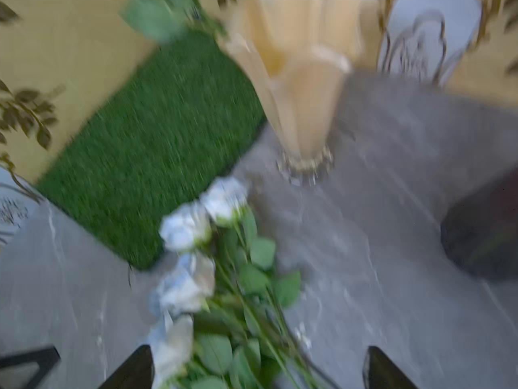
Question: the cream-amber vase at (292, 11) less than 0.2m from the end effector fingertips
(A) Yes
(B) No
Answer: B

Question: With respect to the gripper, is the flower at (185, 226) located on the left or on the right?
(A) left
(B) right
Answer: A

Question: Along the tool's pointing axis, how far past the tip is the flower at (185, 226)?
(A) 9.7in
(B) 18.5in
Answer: A

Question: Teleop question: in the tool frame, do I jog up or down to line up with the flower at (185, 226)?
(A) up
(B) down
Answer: B

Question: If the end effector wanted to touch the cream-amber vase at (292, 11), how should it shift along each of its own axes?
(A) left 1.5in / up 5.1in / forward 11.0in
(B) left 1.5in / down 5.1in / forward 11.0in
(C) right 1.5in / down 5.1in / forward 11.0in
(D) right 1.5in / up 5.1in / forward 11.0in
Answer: D

